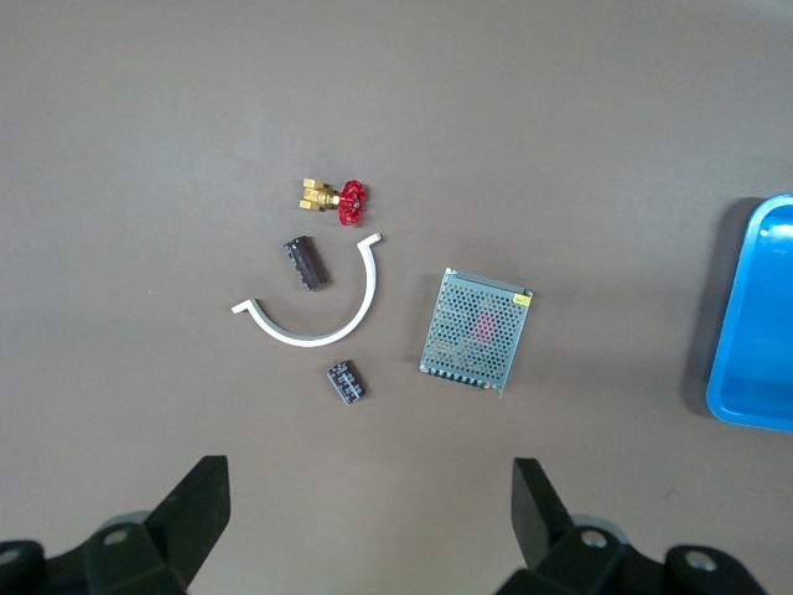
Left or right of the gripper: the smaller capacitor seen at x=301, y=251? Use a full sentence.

The lateral correction needed for the smaller capacitor seen at x=301, y=251 is to the left.

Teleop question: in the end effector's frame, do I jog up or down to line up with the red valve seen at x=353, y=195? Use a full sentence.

In the tool frame, pointing straight at the red valve seen at x=353, y=195 requires the gripper to move up.

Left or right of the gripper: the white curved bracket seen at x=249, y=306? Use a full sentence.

The lateral correction needed for the white curved bracket seen at x=249, y=306 is to the left.

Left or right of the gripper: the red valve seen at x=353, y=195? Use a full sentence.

The lateral correction needed for the red valve seen at x=353, y=195 is to the left.

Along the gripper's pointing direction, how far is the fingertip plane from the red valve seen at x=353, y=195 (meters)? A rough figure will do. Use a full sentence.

The remaining forward travel before the fingers are even with the red valve seen at x=353, y=195 is 0.38 meters.

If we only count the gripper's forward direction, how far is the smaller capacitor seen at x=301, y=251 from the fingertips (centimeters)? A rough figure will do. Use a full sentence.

In the gripper's forward direction, the gap from the tips to the smaller capacitor seen at x=301, y=251 measures 40 centimeters.

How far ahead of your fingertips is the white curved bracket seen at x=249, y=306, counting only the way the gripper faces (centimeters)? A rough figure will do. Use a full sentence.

The fingertips would draw even with the white curved bracket seen at x=249, y=306 after a forward move of 41 centimeters.

